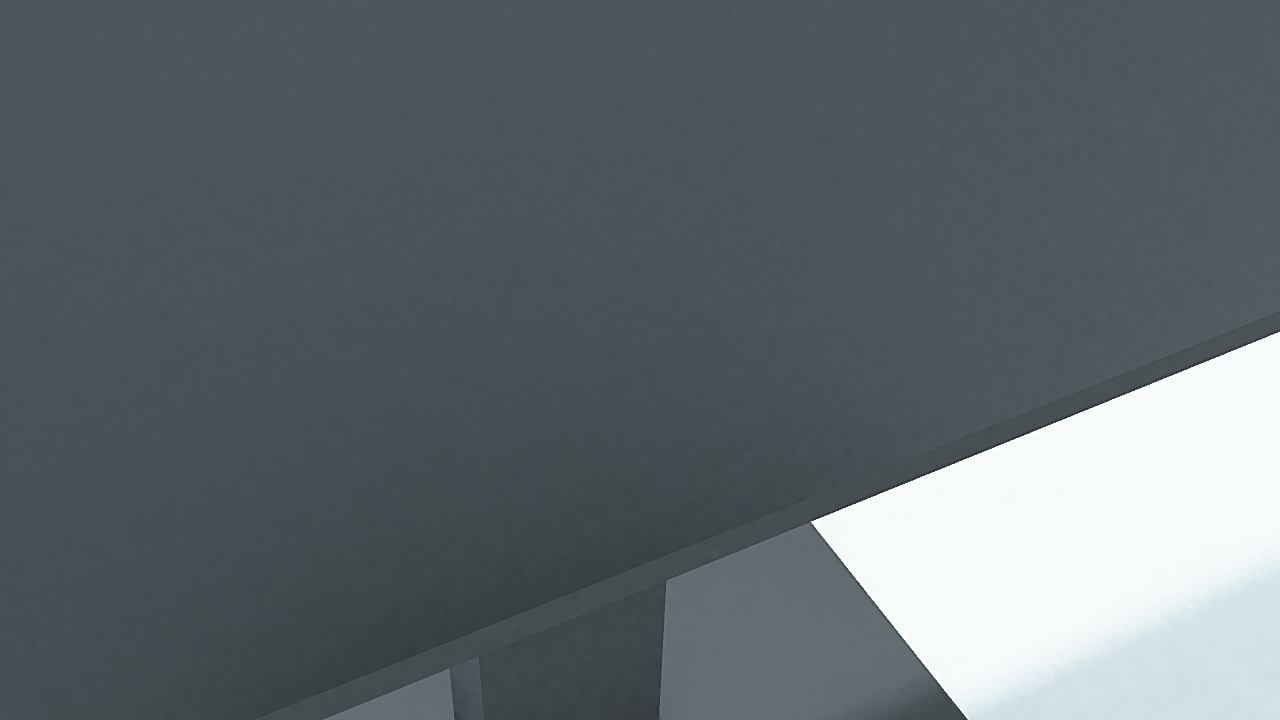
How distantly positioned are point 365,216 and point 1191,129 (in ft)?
0.714

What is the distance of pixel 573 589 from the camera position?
386 mm

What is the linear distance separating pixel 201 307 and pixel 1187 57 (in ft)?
0.772

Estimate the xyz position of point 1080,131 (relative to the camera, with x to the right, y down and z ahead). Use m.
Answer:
(0.104, -0.054, 0.368)

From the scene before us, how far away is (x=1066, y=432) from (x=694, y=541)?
223 mm

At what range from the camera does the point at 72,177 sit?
24.9 centimetres

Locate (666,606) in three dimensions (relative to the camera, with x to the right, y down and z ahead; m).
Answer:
(0.008, 0.078, 0.495)

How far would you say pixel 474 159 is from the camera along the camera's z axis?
0.286 metres

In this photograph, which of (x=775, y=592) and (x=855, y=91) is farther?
(x=775, y=592)

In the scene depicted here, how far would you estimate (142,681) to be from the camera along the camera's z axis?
1.088 ft

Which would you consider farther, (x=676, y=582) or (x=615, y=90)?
(x=676, y=582)

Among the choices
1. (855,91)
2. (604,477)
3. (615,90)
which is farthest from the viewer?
(604,477)

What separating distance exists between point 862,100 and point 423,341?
0.340 ft

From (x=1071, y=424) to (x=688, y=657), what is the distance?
0.183m

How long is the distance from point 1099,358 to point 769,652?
0.134 meters

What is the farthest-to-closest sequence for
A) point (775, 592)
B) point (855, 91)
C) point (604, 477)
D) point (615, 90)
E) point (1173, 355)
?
point (775, 592), point (1173, 355), point (604, 477), point (855, 91), point (615, 90)

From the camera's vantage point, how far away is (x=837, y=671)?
0.478 m

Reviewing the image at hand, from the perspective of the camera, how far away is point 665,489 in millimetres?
378

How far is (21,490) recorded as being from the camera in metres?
0.284

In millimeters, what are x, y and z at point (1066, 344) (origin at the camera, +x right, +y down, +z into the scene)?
(116, -4, 425)

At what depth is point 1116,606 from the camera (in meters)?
0.511

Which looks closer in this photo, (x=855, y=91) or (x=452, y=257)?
(x=452, y=257)

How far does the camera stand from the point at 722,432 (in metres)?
0.375
